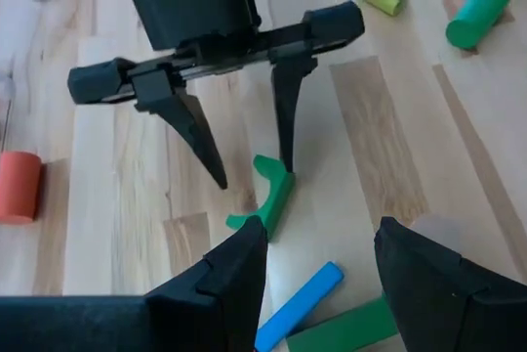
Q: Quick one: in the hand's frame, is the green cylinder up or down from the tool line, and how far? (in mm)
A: In the gripper's frame, the green cylinder sits relative to its pointing line, up or down, at 85 millimeters up.
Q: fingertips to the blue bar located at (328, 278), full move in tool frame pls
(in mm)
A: Along the gripper's own axes, the blue bar located at (328, 278) is offset from the fingertips by 15 millimeters to the right, 80 millimeters down and 81 millimeters forward.
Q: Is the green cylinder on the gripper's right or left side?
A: To grasp the green cylinder, the jaws have to slide right.
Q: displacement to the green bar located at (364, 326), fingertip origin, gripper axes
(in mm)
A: Measured from the fingertips in the gripper frame, the green bar located at (364, 326) lies 38 millimeters to the right, 107 millimeters down and 66 millimeters forward.
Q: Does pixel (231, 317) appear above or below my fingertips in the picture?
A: Pixel (231, 317) appears below the fingertips in the picture.
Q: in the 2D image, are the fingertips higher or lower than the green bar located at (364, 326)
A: In the 2D image, the fingertips appear higher than the green bar located at (364, 326).
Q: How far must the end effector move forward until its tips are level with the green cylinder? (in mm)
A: The remaining forward travel before the fingers are even with the green cylinder is 197 millimeters.
